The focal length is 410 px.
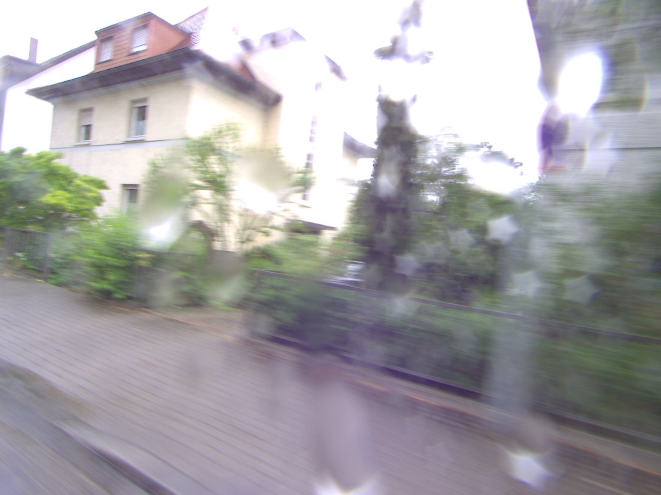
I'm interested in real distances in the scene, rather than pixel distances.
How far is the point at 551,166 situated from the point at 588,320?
154 inches

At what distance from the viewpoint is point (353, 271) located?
6383mm

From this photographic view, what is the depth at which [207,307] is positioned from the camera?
348 inches

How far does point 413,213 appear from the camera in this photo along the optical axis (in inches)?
224

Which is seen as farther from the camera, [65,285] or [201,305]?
[65,285]

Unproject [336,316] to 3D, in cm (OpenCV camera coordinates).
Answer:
(8, 80, 492)

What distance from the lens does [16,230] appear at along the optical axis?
10.4 meters

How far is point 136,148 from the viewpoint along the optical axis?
1450cm

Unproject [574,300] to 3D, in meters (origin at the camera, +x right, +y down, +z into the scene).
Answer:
(3.79, 0.80, 6.14)

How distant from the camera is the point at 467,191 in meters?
8.69

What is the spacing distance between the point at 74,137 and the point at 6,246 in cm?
848

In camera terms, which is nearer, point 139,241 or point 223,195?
point 139,241

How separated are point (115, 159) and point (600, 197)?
15151mm

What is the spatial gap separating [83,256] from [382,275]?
6028 mm

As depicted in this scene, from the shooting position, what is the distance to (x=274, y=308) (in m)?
5.53

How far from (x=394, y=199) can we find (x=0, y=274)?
10217mm

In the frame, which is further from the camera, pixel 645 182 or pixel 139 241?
pixel 139 241

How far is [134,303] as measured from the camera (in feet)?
24.4

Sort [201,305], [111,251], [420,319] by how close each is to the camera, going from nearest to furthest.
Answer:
[420,319]
[111,251]
[201,305]

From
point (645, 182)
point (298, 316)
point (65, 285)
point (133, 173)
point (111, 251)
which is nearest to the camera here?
point (298, 316)

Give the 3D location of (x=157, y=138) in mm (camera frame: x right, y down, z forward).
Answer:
(-5648, -3423, 13757)

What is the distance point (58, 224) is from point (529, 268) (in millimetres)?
11554

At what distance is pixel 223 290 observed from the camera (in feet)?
30.3
